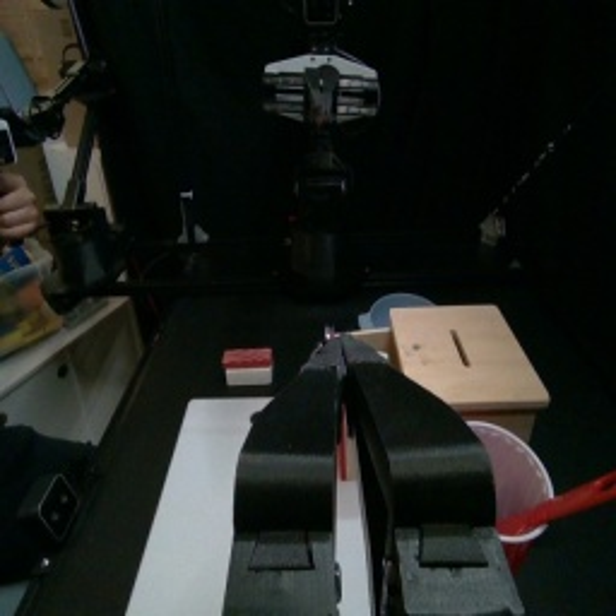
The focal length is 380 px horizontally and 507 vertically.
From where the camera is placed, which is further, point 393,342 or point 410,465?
point 393,342

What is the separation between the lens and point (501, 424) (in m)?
0.398

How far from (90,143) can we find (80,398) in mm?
630

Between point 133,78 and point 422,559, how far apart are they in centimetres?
99.1

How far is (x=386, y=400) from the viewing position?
93mm

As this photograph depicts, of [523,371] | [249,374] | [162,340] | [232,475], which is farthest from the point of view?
[162,340]

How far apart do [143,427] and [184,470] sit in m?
0.097

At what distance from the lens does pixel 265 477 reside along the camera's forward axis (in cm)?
7.1

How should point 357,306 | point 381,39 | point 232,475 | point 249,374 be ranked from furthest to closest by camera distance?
1. point 381,39
2. point 357,306
3. point 249,374
4. point 232,475

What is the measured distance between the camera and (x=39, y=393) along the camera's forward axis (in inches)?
39.14

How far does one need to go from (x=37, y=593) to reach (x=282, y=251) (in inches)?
25.98

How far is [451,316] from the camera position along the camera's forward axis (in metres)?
0.483

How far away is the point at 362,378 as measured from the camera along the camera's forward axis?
106mm

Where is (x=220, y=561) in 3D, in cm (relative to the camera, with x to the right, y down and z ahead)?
(-9.5, 20.0, 39.4)

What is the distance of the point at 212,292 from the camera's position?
800 millimetres

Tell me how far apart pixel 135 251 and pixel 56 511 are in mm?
630

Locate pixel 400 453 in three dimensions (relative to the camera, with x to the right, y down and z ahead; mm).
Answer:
(18, 21, 74)

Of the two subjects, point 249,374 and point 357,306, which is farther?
point 357,306

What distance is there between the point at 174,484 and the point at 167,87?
27.52 inches

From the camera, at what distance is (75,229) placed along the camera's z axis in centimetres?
71.2

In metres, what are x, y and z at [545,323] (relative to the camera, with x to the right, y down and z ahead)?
(0.434, 0.020, 0.689)

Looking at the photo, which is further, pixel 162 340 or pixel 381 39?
pixel 381 39

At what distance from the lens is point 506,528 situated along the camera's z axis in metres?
0.295
